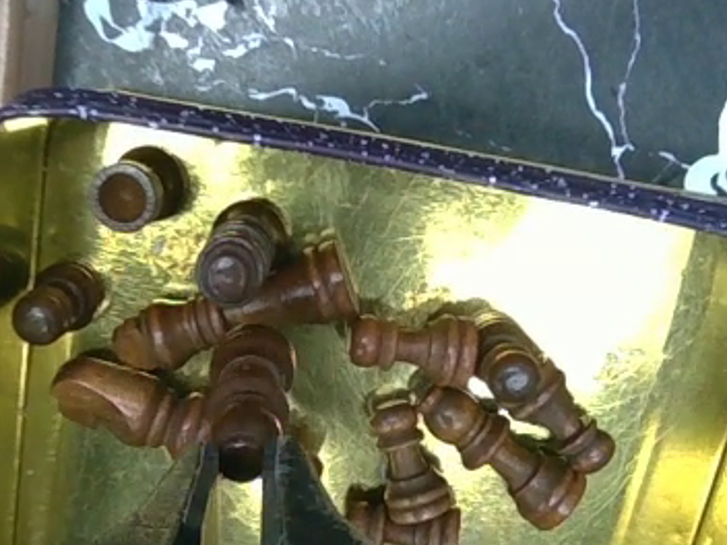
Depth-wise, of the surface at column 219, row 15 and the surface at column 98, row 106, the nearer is the surface at column 98, row 106.
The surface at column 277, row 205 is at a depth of 204 mm.
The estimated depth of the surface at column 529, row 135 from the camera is 207 mm.
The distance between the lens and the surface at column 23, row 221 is 184 mm.
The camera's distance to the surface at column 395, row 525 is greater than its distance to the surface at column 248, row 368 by 35 mm.
